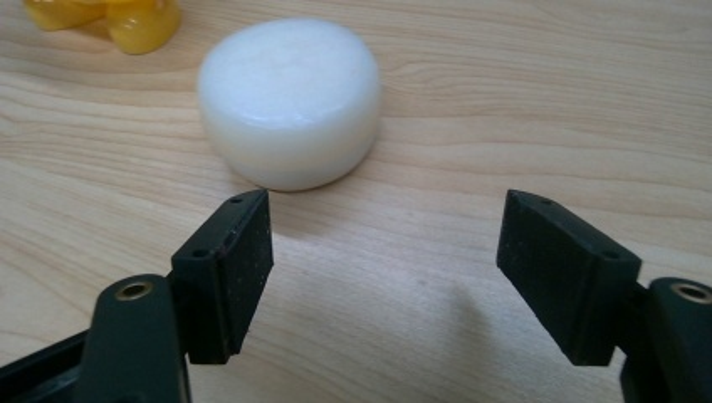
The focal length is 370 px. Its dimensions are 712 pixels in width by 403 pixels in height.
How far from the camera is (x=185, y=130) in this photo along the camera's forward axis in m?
0.16

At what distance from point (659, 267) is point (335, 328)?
111 mm

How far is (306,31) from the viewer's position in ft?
0.45

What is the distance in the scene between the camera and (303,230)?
0.13 meters

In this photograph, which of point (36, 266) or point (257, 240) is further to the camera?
point (36, 266)

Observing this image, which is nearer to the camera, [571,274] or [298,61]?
[571,274]

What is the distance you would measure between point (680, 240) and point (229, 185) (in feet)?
0.54

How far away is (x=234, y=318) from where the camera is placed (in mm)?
68

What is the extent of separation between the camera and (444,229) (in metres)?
0.13

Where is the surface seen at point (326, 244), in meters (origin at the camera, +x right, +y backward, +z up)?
(-0.010, -0.129, -0.015)

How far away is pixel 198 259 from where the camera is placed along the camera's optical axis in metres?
0.06

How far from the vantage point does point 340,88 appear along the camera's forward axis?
12.0 cm

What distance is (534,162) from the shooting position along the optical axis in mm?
147

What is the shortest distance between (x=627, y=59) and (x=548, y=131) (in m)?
0.07

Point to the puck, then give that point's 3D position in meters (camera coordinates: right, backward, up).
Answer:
(289, 101), at (-0.021, -0.117, 0.032)

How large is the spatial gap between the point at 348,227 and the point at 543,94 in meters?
0.11

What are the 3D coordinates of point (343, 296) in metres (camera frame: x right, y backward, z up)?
(-0.004, -0.119, -0.031)

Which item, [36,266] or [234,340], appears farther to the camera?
[36,266]
